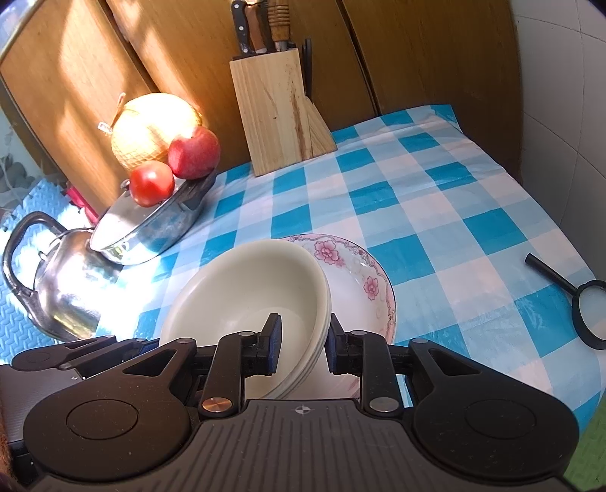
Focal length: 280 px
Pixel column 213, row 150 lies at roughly 39 cm from the camera.
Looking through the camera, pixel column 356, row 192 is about 37 cm away.
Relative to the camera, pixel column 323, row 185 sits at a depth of 41 cm.
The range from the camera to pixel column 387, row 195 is 34 cm.
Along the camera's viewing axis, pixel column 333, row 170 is 43 cm out.
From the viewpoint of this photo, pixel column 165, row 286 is 39 cm away.
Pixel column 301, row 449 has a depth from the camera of 4 cm.
